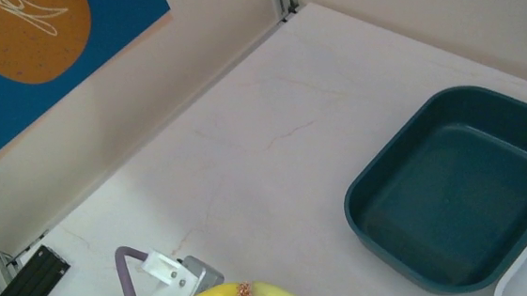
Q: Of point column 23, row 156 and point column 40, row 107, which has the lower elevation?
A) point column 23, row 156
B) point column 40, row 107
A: A
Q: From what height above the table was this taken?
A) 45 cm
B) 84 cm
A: A
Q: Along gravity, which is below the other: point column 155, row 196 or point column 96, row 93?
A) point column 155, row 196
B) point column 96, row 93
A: A
